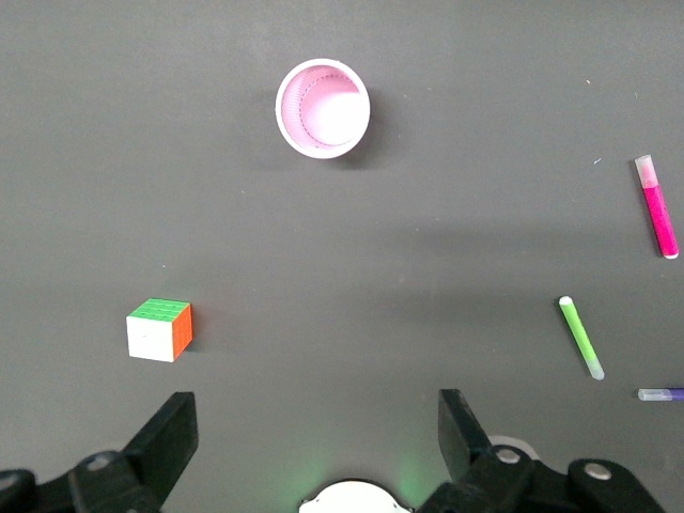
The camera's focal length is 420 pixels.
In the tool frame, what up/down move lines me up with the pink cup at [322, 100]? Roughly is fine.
The gripper's vertical error to the pink cup at [322, 100], expressed in its own frame, is 0.22 metres up.
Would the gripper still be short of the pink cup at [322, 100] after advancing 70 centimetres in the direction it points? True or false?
false
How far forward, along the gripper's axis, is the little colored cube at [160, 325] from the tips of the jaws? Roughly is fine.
About 0.37 metres along the axis.
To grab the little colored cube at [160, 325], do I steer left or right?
Easy: left.
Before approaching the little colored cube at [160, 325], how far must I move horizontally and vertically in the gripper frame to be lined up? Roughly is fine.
It's 0.23 metres to the left and 0.05 metres down in the gripper's frame.
